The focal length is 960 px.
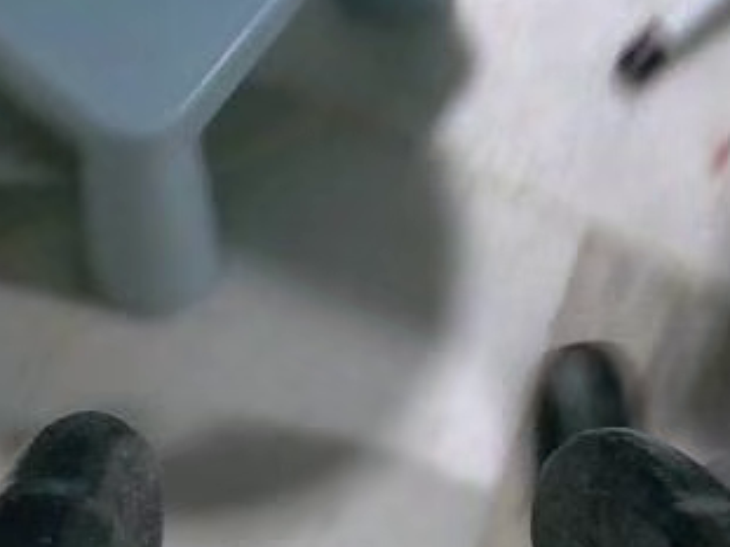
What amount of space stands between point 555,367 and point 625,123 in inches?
7.41

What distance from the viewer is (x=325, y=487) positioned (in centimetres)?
63.0

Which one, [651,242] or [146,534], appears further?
[651,242]

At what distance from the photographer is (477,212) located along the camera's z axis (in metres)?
0.685

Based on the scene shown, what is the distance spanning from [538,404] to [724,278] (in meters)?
0.170

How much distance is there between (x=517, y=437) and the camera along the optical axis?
661 mm

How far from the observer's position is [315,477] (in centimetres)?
63.0

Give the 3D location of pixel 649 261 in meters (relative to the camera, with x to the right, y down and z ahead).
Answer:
(0.203, -0.006, 0.702)

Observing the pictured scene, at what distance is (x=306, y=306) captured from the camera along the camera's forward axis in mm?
651

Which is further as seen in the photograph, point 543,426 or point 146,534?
point 543,426

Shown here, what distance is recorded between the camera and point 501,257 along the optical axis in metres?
0.682

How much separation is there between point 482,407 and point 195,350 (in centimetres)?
20.2

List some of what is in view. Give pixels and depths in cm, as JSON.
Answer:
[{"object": "small blue chair", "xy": [146, 217], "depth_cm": 43.0}]

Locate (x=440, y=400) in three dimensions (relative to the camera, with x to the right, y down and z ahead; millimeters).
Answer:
(52, 89, 656)

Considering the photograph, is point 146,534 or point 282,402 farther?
point 282,402

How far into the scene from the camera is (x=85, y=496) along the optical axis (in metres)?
0.073

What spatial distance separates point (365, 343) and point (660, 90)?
0.290 meters

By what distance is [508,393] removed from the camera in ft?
2.184
